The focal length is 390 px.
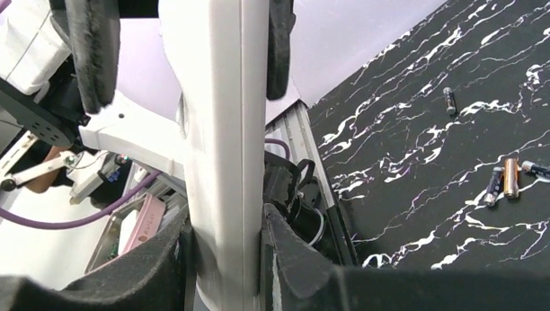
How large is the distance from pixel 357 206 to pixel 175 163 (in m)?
0.243

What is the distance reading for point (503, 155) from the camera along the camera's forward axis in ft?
1.401

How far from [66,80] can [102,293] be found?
0.424m

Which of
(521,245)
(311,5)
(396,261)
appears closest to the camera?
(521,245)

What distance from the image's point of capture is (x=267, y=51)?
0.267 feet

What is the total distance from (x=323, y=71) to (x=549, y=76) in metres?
0.368

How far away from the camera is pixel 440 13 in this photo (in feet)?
2.150

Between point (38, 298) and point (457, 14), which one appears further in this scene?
point (457, 14)

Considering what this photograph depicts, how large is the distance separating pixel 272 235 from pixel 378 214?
404 millimetres

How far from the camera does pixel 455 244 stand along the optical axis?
1.316 ft

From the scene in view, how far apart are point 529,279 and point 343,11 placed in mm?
699

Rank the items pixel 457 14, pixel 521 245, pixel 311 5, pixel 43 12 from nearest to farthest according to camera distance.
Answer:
pixel 43 12 < pixel 521 245 < pixel 457 14 < pixel 311 5

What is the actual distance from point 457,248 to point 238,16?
39.3cm

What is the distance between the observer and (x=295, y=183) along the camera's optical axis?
46.4 cm

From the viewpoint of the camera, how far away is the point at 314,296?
4.2 cm

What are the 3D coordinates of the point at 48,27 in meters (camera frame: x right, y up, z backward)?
(-0.179, 0.101, -0.296)

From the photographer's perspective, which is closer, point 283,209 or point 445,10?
point 283,209

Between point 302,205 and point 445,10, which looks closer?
point 302,205

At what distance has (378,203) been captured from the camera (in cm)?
49.8

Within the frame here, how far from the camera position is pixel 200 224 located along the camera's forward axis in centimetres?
10.9

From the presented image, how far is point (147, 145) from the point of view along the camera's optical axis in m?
0.425

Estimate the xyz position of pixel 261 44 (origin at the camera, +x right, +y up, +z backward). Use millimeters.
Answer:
(-3, 22, -78)

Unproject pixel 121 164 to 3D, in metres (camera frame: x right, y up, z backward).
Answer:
(-0.539, -0.033, -1.332)
